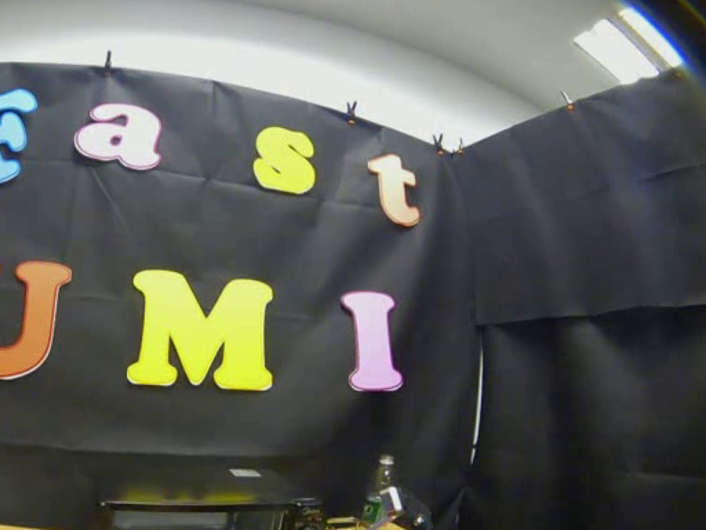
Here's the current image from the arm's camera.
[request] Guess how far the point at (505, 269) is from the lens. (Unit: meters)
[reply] 1.347 meters
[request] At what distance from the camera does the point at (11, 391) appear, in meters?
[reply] 0.615 meters
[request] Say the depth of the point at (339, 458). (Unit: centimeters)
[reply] 97.5 centimeters
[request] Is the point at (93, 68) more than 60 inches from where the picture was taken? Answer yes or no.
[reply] No
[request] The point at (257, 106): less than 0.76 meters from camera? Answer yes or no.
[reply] No
